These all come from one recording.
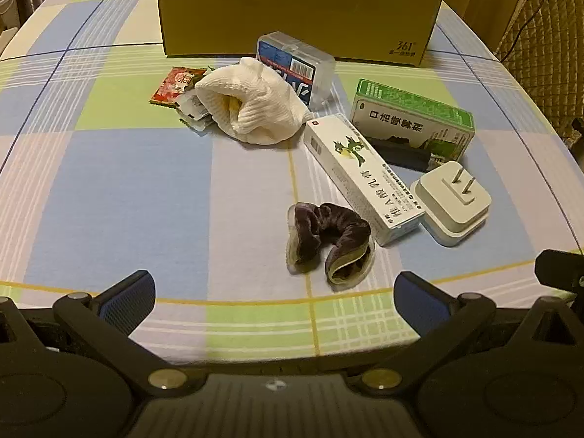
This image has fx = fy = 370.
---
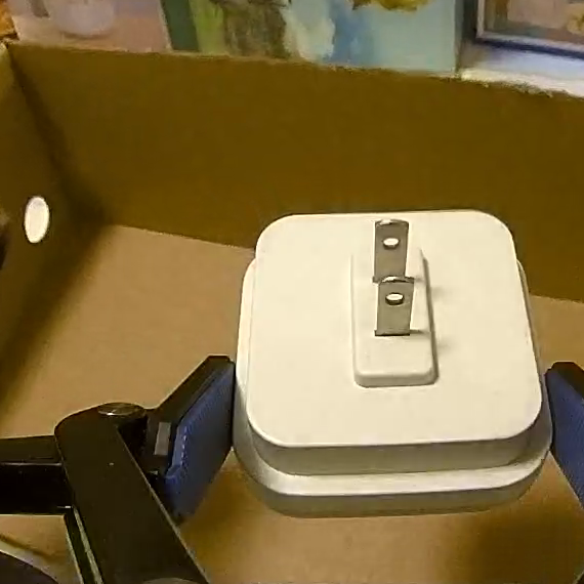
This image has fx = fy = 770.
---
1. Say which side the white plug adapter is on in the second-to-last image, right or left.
right
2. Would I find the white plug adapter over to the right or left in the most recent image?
right
